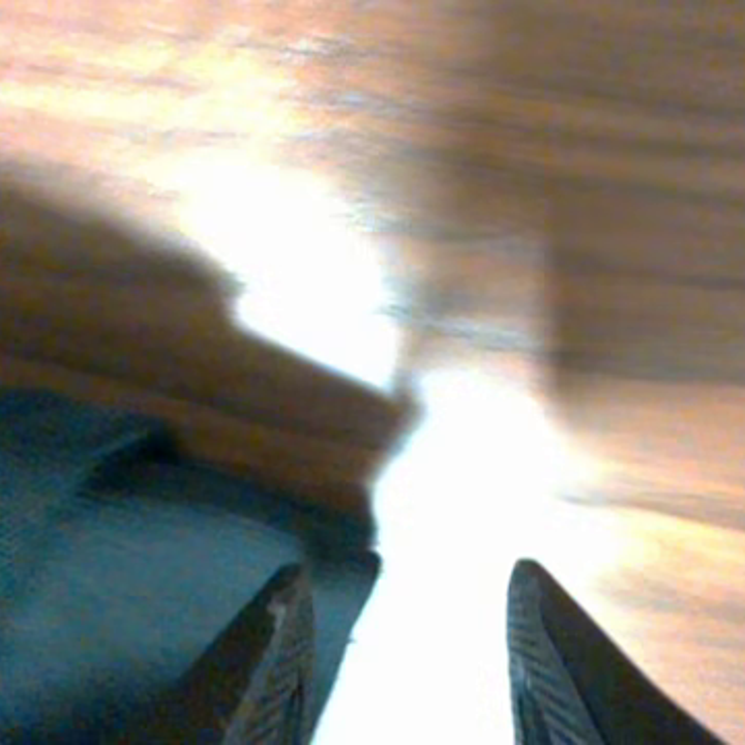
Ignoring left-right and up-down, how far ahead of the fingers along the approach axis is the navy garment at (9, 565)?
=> That'd be 22 mm.
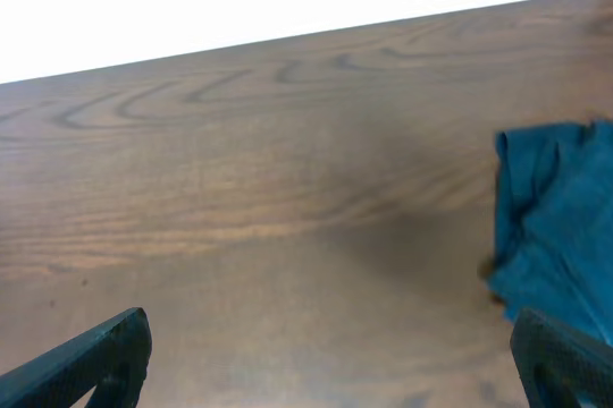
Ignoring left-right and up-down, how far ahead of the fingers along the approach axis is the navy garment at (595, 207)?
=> That'd be 262 mm.
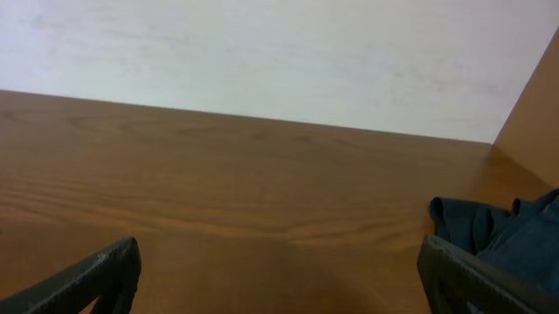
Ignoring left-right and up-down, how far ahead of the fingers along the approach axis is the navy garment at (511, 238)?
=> That'd be 175 mm.
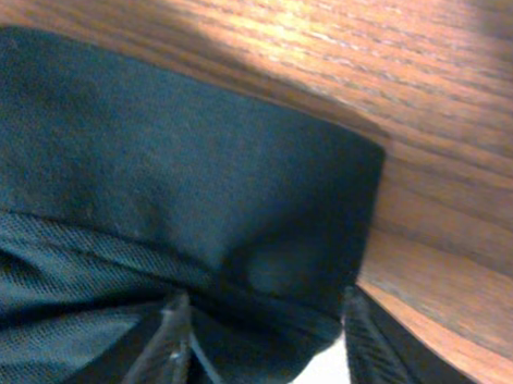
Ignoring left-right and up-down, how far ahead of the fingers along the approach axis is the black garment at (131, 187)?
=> That'd be 34 mm.
